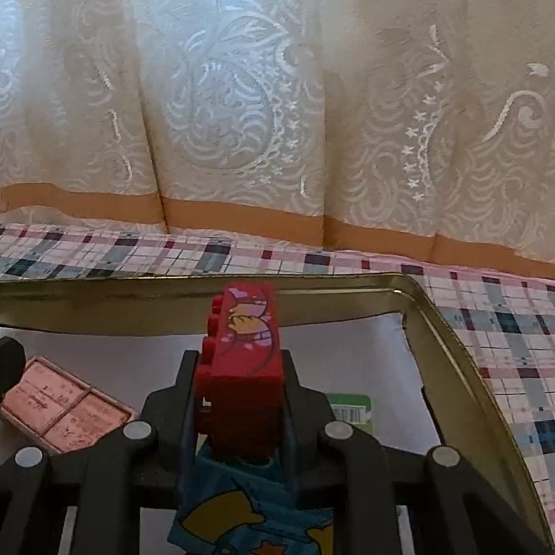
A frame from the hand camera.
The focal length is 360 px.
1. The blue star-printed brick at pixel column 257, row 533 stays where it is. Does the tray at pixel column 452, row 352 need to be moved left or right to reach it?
left
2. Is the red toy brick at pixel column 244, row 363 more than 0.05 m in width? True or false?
false
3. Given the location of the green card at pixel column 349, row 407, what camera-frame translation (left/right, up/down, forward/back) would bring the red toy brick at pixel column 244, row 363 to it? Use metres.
right: 0.048; down: 0.035; forward: 0.049
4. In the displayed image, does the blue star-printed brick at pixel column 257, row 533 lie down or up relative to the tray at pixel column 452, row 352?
down
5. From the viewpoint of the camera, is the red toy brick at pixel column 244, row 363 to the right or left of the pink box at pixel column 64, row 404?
right
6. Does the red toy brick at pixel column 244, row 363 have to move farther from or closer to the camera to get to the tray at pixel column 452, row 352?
farther
